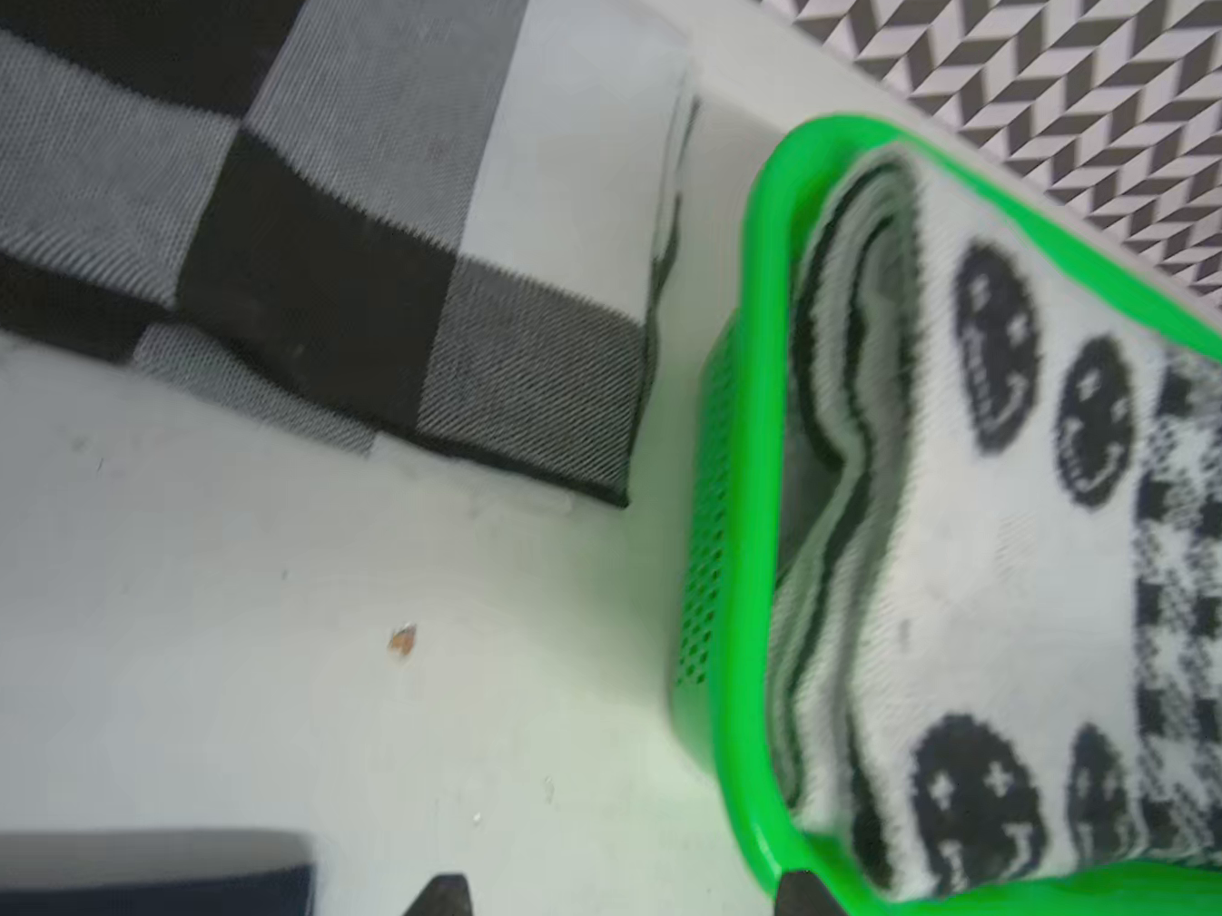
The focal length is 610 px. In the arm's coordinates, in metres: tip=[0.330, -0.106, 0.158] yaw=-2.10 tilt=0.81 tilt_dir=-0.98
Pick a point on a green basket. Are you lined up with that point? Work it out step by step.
Green basket: pixel (1132, 906)
Going straight down, the gripper lands at: (404, 762)
Error right in the image ≈ 0.263 m
Error up in the image ≈ -0.055 m
Image right, in the arm's axes = (cos(yaw), sin(yaw)) = (cos(-2.10), sin(-2.10)) = (-0.505, -0.863)
Image up, in the arm's axes = (-sin(yaw), cos(yaw)) = (0.863, -0.505)
Move = error right × image right + error up × image up = 0.263 × (-0.505, -0.863) + (-0.055) × (0.863, -0.505) = (-0.180, -0.199) m
Target = tip + move = (0.330, -0.106) + (-0.180, -0.199) = (0.150, -0.305) m
Length of the move = √((-0.180)² + (-0.199)²) = 0.268 m
Lined up (within 0.02 m)? 0.268 ≥ 0.02, so no
